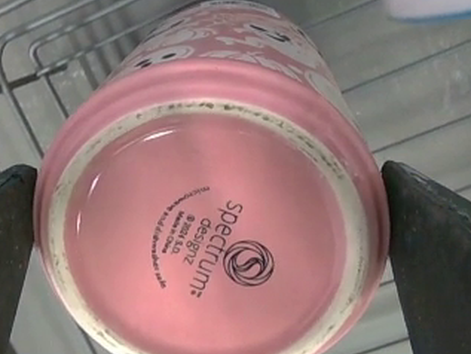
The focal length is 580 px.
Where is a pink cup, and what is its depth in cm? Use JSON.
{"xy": [211, 207], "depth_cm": 12.7}
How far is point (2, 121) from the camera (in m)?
0.284
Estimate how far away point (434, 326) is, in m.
0.111
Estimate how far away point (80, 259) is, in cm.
13.4
